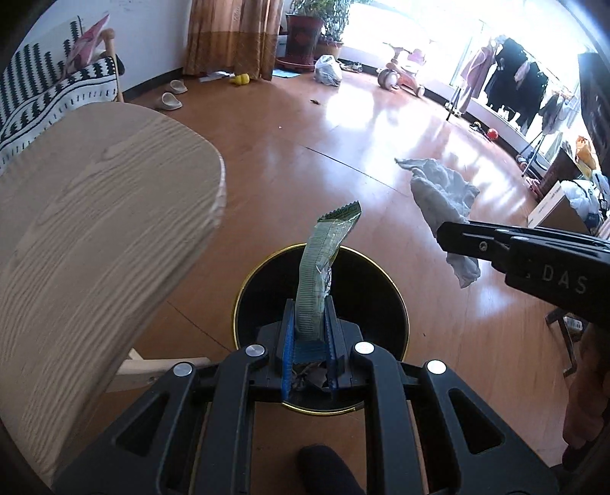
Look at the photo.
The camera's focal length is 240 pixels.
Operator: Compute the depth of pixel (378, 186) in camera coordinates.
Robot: About 87.8 centimeters
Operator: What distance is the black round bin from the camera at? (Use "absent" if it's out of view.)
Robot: About 35.9 centimeters
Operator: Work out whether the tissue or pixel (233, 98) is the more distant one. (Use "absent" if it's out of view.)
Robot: Pixel (233, 98)
